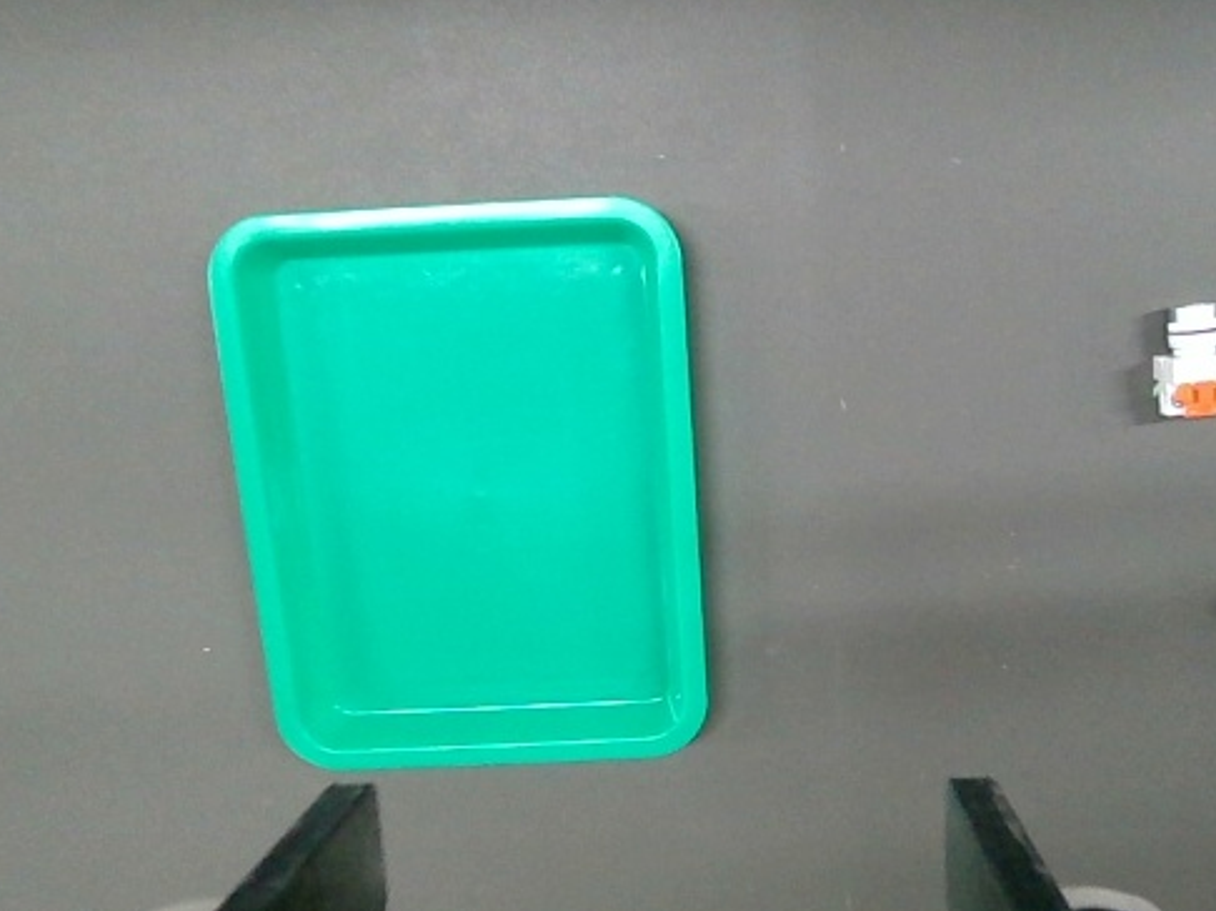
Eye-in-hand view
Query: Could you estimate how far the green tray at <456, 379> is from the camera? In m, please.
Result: 0.572 m
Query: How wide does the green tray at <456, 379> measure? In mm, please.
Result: 263 mm
